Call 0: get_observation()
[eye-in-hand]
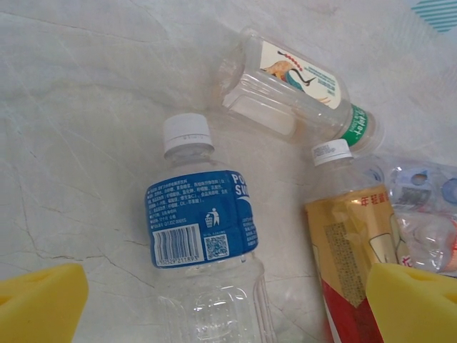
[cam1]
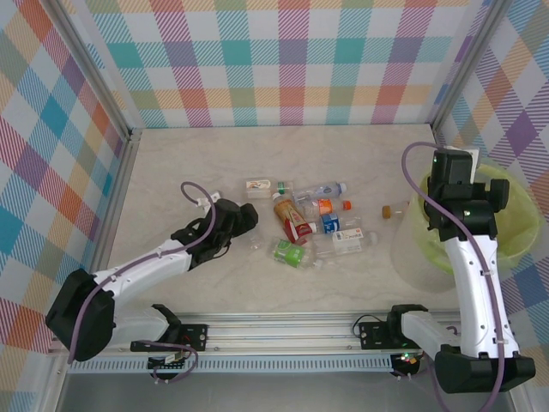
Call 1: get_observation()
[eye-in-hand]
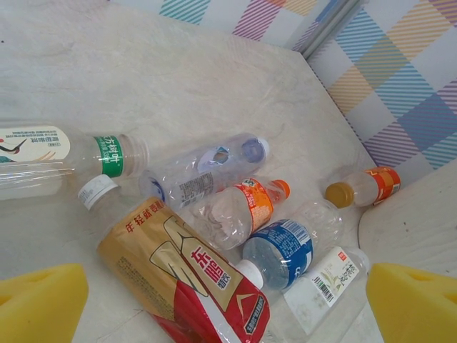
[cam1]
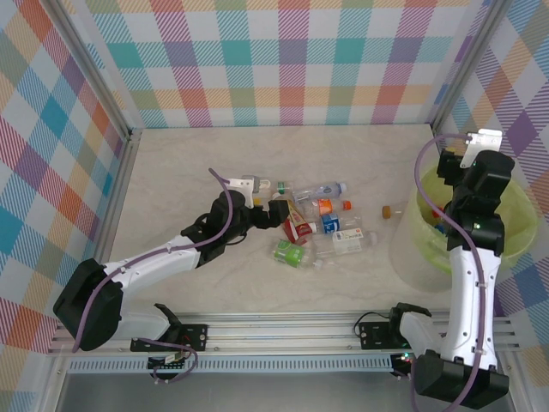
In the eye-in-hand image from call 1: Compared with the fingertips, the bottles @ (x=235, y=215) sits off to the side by 1.1 centimetres right.
